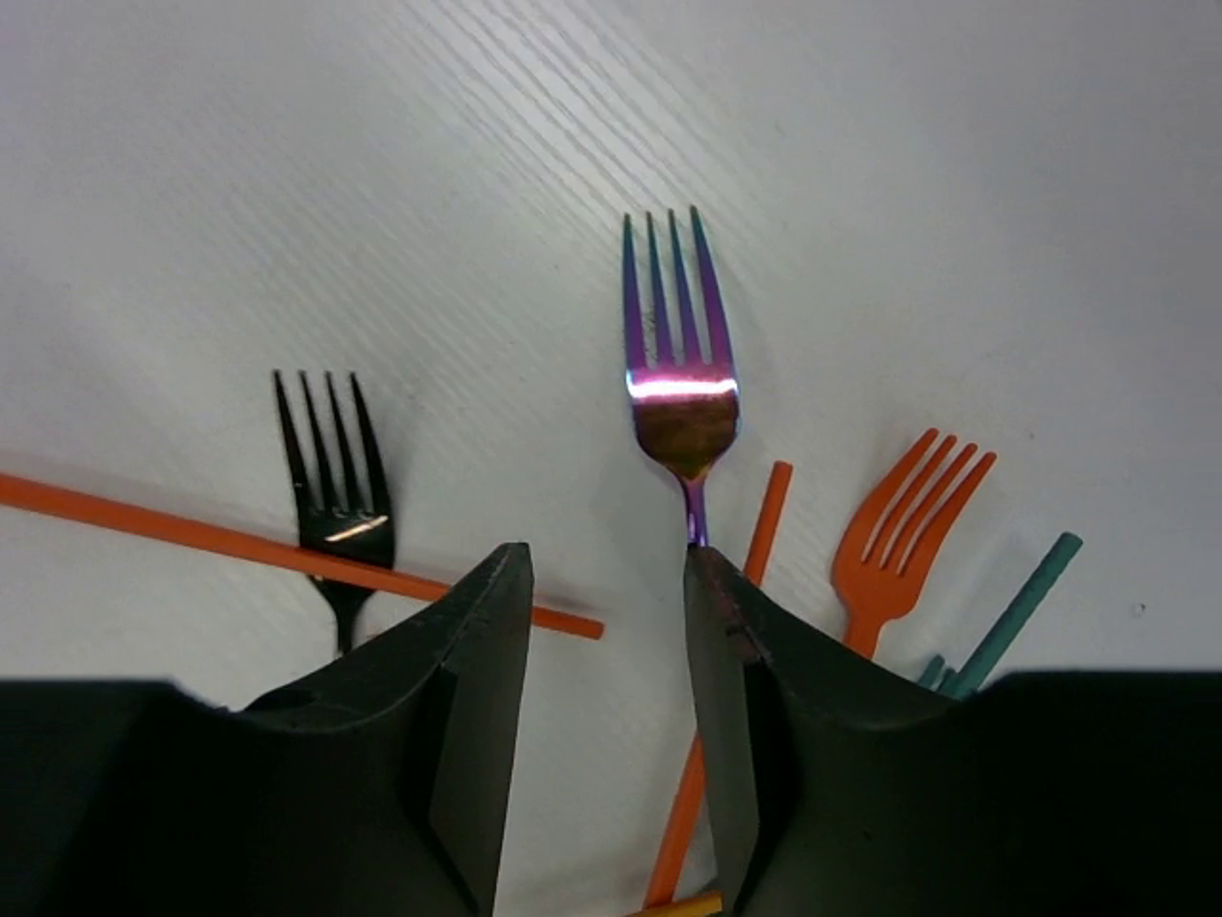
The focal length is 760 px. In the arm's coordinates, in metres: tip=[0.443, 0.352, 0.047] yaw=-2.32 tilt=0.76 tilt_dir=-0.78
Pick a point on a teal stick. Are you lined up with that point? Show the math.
Teal stick: at (999, 639)
Spot straight below the gripper: (603, 528)
Error right in the image ≈ 0.100 m
Error up in the image ≈ -0.030 m
Image right, in the arm's axes = (cos(yaw), sin(yaw)) = (cos(-2.32), sin(-2.32)) = (-0.681, -0.732)
Image up, in the arm's axes = (-sin(yaw), cos(yaw)) = (0.732, -0.681)
Move = error right × image right + error up × image up = 0.100 × (-0.681, -0.732) + (-0.030) × (0.732, -0.681) = (-0.090, -0.053) m
Goal = tip + move = (0.443, 0.352) + (-0.090, -0.053) = (0.353, 0.299) m
Distance to move = √((-0.090)² + (-0.053)²) = 0.104 m
Lined up (within 0.02 m)? 0.104 ≥ 0.02, so no
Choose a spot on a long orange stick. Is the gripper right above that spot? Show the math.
Long orange stick: at (155, 526)
Spot straight below the gripper: (603, 528)
Error right in the image ≈ -0.107 m
Error up in the image ≈ 0.002 m
Image right, in the arm's axes = (cos(yaw), sin(yaw)) = (cos(-2.32), sin(-2.32)) = (-0.681, -0.732)
Image up, in the arm's axes = (-sin(yaw), cos(yaw)) = (0.732, -0.681)
Move = error right × image right + error up × image up = -0.107 × (-0.681, -0.732) + 0.002 × (0.732, -0.681) = (0.074, 0.077) m
Goal = tip + move = (0.443, 0.352) + (0.074, 0.077) = (0.517, 0.429) m
Distance to move = √(0.074² + 0.077²) = 0.107 m
Lined up (within 0.02 m)? 0.107 ≥ 0.02, so no
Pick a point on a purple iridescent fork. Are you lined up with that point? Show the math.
Purple iridescent fork: at (680, 392)
Spot straight below the gripper: (603, 528)
Error right in the image ≈ 0.019 m
Error up in the image ≈ 0.033 m
Image right, in the arm's axes = (cos(yaw), sin(yaw)) = (cos(-2.32), sin(-2.32)) = (-0.681, -0.732)
Image up, in the arm's axes = (-sin(yaw), cos(yaw)) = (0.732, -0.681)
Move = error right × image right + error up × image up = 0.019 × (-0.681, -0.732) + 0.033 × (0.732, -0.681) = (0.011, -0.036) m
Goal = tip + move = (0.443, 0.352) + (0.011, -0.036) = (0.454, 0.316) m
Distance to move = √(0.011² + (-0.036)²) = 0.038 m
Lined up (within 0.02 m)? 0.038 ≥ 0.02, so no
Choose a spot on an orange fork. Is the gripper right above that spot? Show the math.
Orange fork: at (888, 545)
Spot straight below the gripper: (603, 528)
Error right in the image ≈ 0.071 m
Error up in the image ≈ -0.005 m
Image right, in the arm's axes = (cos(yaw), sin(yaw)) = (cos(-2.32), sin(-2.32)) = (-0.681, -0.732)
Image up, in the arm's axes = (-sin(yaw), cos(yaw)) = (0.732, -0.681)
Move = error right × image right + error up × image up = 0.071 × (-0.681, -0.732) + (-0.005) × (0.732, -0.681) = (-0.052, -0.049) m
Goal = tip + move = (0.443, 0.352) + (-0.052, -0.049) = (0.391, 0.303) m
Distance to move = √((-0.052)² + (-0.049)²) = 0.071 m
Lined up (within 0.02 m)? 0.071 ≥ 0.02, so no
